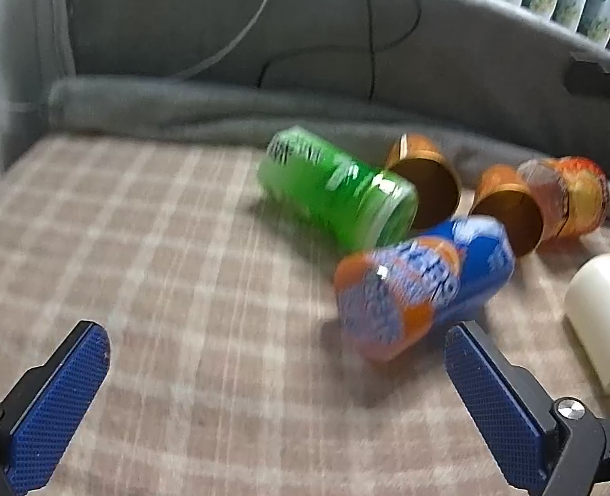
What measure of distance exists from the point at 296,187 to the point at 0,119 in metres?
0.340

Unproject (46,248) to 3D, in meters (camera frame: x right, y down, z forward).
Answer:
(-0.190, 0.005, 0.254)

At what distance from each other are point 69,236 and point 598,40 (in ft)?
2.560

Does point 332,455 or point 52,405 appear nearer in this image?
point 52,405

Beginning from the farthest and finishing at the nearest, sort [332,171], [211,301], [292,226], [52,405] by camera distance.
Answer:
[292,226]
[332,171]
[211,301]
[52,405]

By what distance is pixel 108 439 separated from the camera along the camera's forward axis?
0.174 meters

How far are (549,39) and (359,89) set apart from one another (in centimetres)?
23.5

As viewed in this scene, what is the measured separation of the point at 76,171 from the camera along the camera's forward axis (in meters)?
0.323

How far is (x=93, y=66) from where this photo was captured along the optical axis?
0.378m

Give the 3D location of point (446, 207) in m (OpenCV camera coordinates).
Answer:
(0.120, -0.033, 0.328)

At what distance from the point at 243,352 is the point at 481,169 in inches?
12.48

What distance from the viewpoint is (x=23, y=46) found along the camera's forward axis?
33.6cm

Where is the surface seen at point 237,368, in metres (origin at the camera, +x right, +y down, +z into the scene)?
(-0.038, 0.070, 0.224)

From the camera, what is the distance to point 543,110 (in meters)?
0.406

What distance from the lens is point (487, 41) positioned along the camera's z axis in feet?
1.171

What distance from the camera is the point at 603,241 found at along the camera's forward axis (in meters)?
0.395

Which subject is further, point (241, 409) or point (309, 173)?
point (309, 173)

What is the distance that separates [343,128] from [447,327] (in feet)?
0.717

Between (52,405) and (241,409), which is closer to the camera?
(52,405)

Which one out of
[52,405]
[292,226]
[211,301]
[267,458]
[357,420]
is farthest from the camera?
[292,226]

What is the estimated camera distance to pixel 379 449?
0.659 ft

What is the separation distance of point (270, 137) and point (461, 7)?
0.800 ft

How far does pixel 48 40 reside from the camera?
0.350 metres
